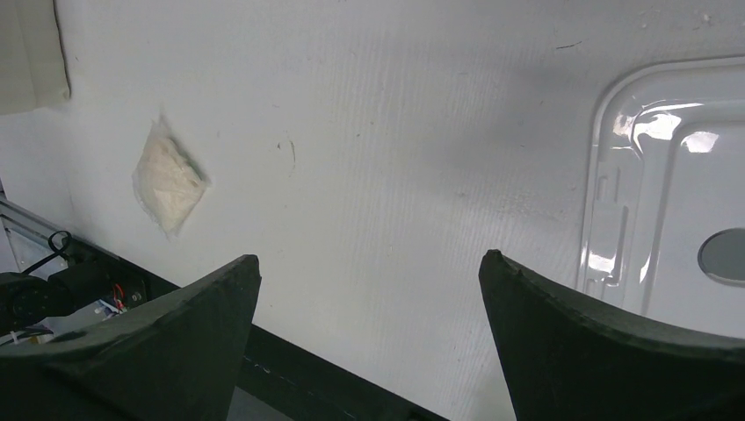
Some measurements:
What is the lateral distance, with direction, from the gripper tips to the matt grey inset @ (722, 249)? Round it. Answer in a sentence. The left/right gap between the gripper fingers and the matt grey inset @ (722, 249) measures 21 cm to the right.
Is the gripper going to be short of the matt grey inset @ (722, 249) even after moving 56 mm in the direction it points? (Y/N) N.
